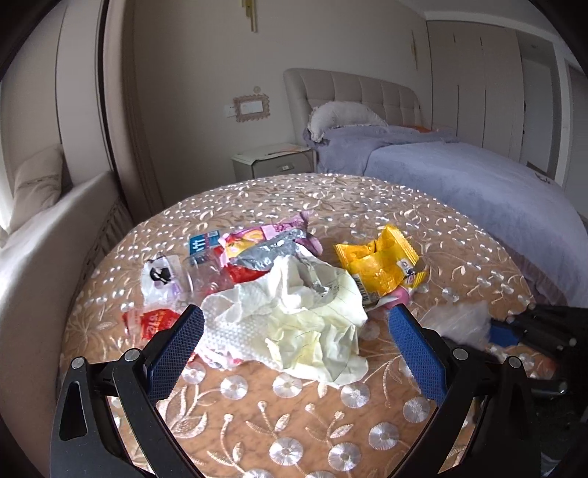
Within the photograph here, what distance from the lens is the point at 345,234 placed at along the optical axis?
0.348 metres

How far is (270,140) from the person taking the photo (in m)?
1.588

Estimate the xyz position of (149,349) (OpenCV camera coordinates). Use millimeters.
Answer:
(-56, 40, 67)

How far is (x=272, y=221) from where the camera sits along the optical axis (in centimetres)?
40.3

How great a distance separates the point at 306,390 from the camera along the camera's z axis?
0.526 ft

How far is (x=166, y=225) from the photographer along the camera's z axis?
0.426m

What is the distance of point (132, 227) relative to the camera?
831 mm

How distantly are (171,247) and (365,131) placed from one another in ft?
4.802

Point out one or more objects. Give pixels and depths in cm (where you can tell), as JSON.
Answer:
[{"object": "cushioned window seat", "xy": [37, 239]}, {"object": "red wrapper", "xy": [154, 320], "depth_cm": 14.9}, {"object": "yellow wrapper", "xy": [379, 265], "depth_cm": 19.6}, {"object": "round table", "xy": [257, 423], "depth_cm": 13.7}, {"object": "nightstand", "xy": [272, 162], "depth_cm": 131.2}, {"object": "bed", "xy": [478, 177], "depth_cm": 74.4}]

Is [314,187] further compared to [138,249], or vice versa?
[314,187]

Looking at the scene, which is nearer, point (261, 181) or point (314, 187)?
point (314, 187)

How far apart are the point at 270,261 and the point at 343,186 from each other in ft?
1.188

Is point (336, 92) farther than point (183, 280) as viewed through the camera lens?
Yes

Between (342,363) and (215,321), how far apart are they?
0.339 ft

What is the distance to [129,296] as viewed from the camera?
0.257 meters

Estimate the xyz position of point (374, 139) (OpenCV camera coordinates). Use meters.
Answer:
(0.478, -0.649, 1.208)

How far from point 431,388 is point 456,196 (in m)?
0.985

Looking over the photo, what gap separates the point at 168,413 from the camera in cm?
13.4
